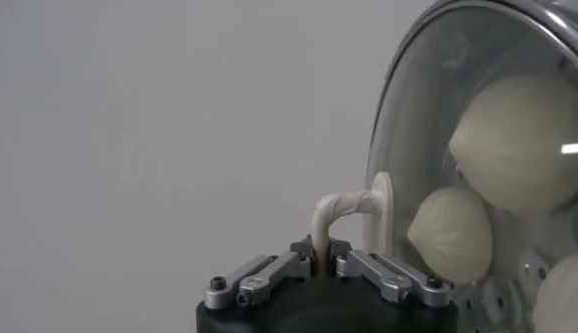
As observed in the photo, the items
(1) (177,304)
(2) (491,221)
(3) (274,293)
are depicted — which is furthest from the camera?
(1) (177,304)

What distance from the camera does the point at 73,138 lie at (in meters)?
0.506

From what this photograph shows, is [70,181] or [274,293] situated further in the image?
[70,181]

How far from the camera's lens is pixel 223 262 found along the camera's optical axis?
504 millimetres

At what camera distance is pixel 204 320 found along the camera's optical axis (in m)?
0.142

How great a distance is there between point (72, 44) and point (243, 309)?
53.6 centimetres

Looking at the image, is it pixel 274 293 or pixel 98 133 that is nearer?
pixel 274 293

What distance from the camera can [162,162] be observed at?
50.6 centimetres

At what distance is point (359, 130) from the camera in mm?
503

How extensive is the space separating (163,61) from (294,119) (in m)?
0.218

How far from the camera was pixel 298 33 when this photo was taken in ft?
1.656

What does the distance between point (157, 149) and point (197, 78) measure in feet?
0.406

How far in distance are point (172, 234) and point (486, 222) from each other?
16.68 inches

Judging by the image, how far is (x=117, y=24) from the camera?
50.5 cm

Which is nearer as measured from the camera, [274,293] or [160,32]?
[274,293]

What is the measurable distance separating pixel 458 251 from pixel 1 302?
633 mm

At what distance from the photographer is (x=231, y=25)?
50.6cm

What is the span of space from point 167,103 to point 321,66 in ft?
0.792

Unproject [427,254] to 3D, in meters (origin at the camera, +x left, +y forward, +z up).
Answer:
(-0.116, 0.270, -0.074)

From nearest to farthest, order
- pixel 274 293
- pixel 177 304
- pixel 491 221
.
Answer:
pixel 274 293
pixel 491 221
pixel 177 304

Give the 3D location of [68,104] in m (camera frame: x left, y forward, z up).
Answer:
(0.335, 0.506, 0.094)

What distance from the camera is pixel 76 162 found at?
0.506 metres

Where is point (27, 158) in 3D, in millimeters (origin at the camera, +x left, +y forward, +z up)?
(397, 506, 13)
